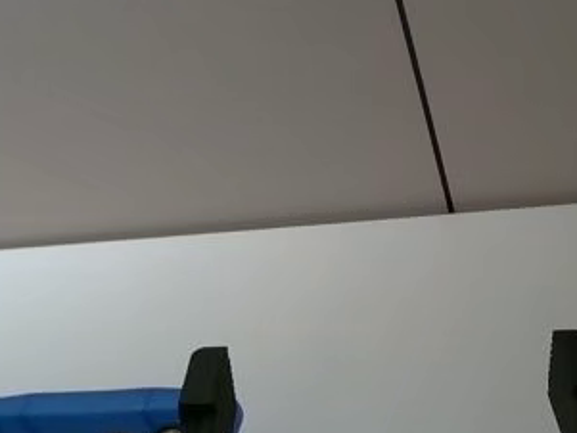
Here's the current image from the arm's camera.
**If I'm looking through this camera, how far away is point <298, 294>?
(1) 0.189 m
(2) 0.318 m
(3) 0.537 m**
(3)

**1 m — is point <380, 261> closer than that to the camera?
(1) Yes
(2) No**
(1)

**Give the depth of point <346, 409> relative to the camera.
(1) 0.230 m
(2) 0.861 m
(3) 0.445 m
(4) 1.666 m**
(3)

